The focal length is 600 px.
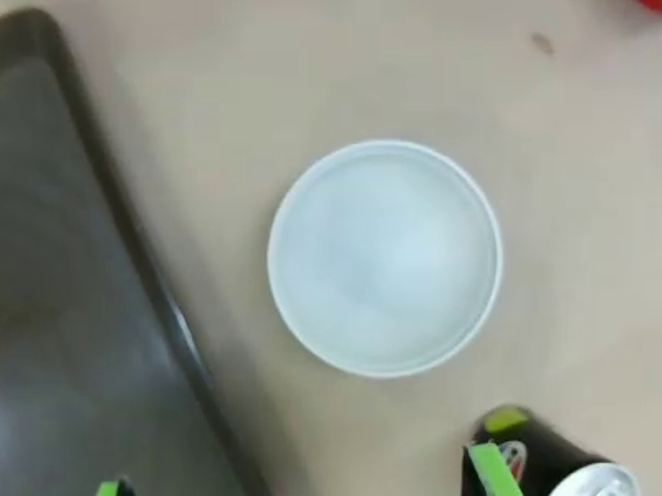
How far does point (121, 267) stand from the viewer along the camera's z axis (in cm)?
31.8

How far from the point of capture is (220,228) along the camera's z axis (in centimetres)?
32.6

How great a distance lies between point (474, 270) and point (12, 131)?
0.903 ft

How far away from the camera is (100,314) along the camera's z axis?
1.039ft

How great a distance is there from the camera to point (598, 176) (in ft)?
1.111

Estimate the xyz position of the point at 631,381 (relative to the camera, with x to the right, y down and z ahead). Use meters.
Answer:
(0.189, 0.082, 0.338)

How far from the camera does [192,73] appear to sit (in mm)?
326

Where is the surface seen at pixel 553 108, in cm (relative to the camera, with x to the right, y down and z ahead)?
(13.5, -8.3, 33.8)

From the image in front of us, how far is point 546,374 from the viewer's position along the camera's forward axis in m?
0.334

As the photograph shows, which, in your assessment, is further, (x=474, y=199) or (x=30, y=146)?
(x=30, y=146)

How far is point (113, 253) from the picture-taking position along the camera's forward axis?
318 mm

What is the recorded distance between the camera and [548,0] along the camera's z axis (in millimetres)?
339

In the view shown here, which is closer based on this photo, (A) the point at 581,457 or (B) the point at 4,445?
(A) the point at 581,457

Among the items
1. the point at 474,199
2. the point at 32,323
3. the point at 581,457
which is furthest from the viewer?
the point at 32,323

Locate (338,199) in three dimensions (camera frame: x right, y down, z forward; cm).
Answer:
(0.4, -2.6, 32.3)

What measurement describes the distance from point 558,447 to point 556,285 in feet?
0.366

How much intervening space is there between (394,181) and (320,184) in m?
0.045

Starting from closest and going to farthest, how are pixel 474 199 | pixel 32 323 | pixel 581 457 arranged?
pixel 581 457 < pixel 474 199 < pixel 32 323

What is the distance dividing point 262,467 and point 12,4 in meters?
0.323

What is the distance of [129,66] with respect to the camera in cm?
32.4

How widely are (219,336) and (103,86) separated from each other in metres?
0.160

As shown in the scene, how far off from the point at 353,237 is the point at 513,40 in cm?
15.5
